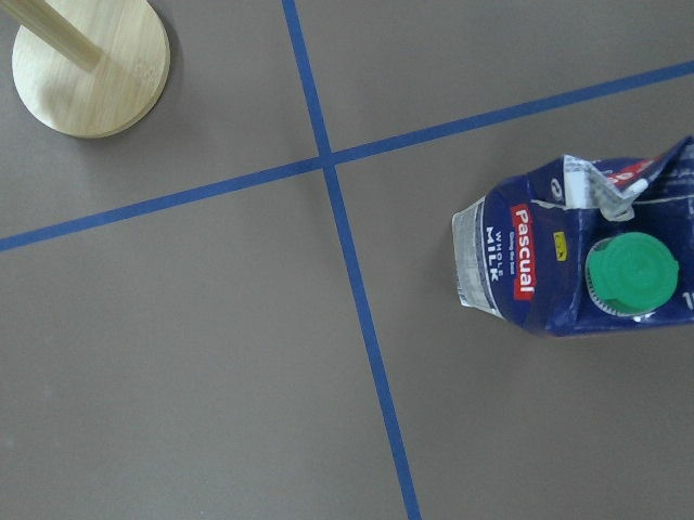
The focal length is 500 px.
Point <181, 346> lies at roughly 40 cm from the camera.
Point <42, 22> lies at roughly 33 cm from the camera.
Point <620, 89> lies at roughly 39 cm from the camera.
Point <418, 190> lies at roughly 39 cm from the camera.
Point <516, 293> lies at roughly 25 cm from the camera.
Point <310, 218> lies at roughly 40 cm from the camera.
